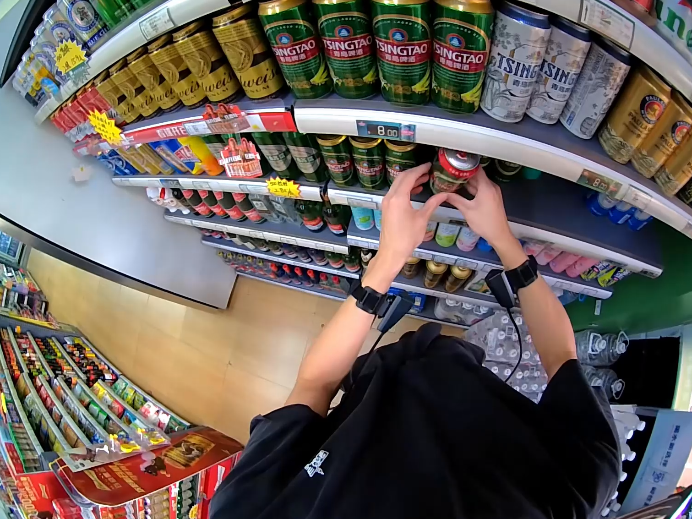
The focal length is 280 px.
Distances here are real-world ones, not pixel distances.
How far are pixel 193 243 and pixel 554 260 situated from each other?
1613 mm

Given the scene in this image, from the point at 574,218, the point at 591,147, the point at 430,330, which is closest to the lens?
the point at 591,147

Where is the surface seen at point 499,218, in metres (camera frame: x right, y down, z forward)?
(0.247, -0.066, 0.406)

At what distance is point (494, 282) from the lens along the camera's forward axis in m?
0.420

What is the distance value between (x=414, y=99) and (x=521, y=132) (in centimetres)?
15.0

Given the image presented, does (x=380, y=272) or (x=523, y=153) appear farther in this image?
(x=380, y=272)

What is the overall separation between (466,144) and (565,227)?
33.5 centimetres

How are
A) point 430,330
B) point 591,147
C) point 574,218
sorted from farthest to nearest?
point 430,330, point 574,218, point 591,147

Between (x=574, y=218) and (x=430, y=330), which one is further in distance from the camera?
(x=430, y=330)

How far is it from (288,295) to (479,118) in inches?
63.57

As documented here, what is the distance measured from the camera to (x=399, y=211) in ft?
1.313

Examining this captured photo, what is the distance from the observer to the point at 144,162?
0.638m

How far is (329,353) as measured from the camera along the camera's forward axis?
0.413m

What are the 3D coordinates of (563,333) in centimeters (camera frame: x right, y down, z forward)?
(35.6, 12.0, 35.2)

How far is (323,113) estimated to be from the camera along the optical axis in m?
0.354

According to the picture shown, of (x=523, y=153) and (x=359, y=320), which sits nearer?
(x=523, y=153)

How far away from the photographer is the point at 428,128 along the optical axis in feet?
1.062

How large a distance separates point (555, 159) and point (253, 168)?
428 millimetres

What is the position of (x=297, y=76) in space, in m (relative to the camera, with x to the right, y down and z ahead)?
(-0.062, -0.241, 0.313)

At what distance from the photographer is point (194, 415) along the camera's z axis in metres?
1.595

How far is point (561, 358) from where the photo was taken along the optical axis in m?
0.343

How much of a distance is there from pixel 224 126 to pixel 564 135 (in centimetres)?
53.4

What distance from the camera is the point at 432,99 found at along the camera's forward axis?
311 millimetres
